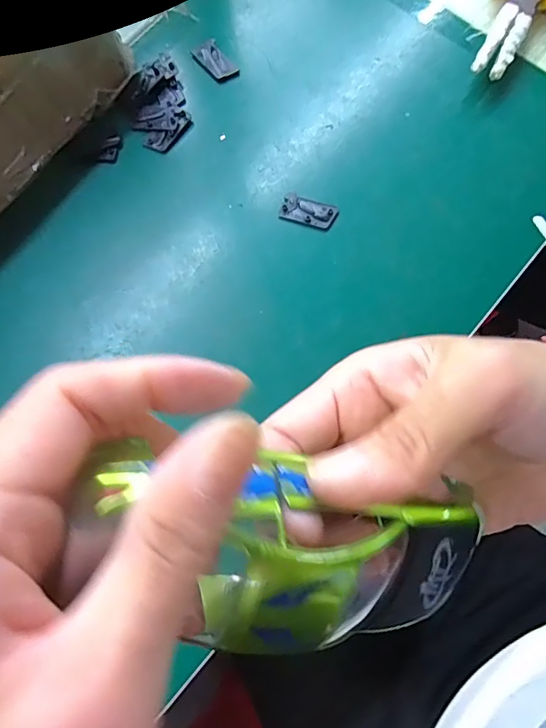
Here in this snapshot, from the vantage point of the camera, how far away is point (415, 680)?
38.2 centimetres

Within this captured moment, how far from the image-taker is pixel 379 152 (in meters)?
0.31

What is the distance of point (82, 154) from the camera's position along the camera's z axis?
1.032 ft

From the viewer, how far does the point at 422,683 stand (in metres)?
0.38

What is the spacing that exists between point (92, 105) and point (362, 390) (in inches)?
10.61

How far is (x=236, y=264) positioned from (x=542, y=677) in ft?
1.13

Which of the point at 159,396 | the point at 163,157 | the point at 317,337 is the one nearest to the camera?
the point at 159,396

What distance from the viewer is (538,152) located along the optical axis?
0.31 m

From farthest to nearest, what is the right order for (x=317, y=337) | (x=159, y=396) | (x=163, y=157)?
(x=163, y=157)
(x=317, y=337)
(x=159, y=396)

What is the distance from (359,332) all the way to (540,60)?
22.9cm

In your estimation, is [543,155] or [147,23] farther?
[147,23]

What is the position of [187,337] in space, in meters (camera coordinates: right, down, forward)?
(-0.050, -0.015, 0.285)

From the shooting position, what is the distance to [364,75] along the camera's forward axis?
330mm

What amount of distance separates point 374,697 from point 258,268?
0.35 meters

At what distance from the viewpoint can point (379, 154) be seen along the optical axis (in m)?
0.31

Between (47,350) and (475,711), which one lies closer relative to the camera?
(47,350)

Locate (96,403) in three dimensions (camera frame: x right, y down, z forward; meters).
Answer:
(-0.042, 0.009, 0.116)

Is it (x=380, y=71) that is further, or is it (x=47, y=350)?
(x=380, y=71)

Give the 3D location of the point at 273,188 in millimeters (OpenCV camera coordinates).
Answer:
(0, -110, 308)

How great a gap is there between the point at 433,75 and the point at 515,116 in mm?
60

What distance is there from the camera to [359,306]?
0.29m

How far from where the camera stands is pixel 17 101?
280 mm

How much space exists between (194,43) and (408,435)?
322mm
